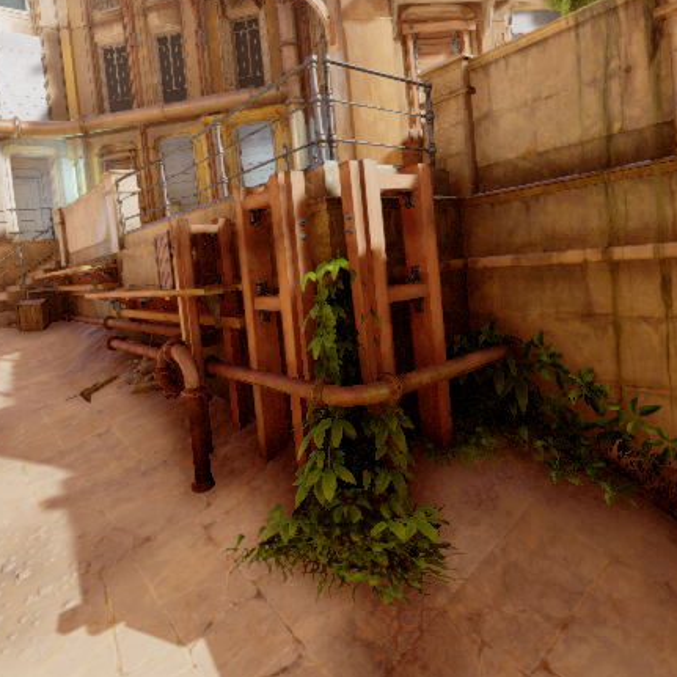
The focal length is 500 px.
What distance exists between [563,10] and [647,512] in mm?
10314

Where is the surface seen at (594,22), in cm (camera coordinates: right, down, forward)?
(224, -278, 421)

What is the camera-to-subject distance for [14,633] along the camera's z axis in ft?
12.4

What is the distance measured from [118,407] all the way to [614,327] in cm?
610

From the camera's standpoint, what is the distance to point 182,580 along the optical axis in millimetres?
4093

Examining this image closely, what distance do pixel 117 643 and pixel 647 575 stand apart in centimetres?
373

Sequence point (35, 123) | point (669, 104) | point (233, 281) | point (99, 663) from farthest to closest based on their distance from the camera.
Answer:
point (35, 123)
point (233, 281)
point (669, 104)
point (99, 663)

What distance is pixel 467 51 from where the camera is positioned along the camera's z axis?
9.94m

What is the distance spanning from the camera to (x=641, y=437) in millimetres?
4579

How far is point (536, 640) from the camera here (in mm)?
3466

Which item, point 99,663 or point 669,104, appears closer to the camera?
point 99,663

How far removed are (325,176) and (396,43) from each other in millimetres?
7089

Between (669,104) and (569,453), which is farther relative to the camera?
(569,453)

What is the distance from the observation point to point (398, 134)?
9653 millimetres

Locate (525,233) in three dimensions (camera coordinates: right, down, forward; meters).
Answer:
(1.85, -1.07, 4.98)

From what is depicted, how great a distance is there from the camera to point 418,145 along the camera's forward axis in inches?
392

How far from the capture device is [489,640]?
3489 millimetres

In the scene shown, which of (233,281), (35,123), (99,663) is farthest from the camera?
(35,123)

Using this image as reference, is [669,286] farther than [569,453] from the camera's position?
No

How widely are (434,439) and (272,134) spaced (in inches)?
567

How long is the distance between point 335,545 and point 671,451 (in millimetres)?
2882

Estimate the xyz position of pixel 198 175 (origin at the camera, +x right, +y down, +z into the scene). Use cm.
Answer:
(-500, -588, 1717)

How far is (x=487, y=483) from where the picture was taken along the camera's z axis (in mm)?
4611
